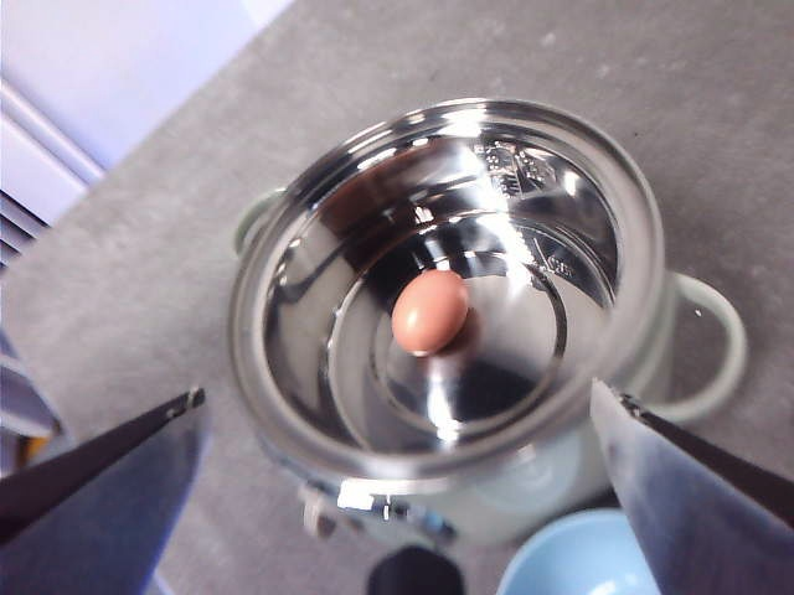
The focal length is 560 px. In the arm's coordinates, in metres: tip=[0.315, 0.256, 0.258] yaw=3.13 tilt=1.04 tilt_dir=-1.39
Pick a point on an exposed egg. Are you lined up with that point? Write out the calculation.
Exposed egg: pixel (431, 311)
Where the gripper would land if lowered vertically: (518, 567)
Error right in the image ~ -0.032 m
Error up in the image ~ 0.134 m
Image right, in the arm's axes = (cos(yaw), sin(yaw)) = (cos(3.13), sin(3.13)) = (-1.000, 0.012)
Image up, in the arm's axes = (-sin(yaw), cos(yaw)) = (-0.012, -1.000)
Move = error right * image right + error up * image up = -0.032 * (-1.000, 0.012) + 0.134 * (-0.012, -1.000) = (0.030, -0.134) m
Target = tip + move = (0.315, 0.256) + (0.030, -0.134) = (0.345, 0.122) m
Length of the move = sqrt(0.030**2 + (-0.134)**2) = 0.137 m
Lined up (within 0.02 m)? 0.137 >= 0.02, so no
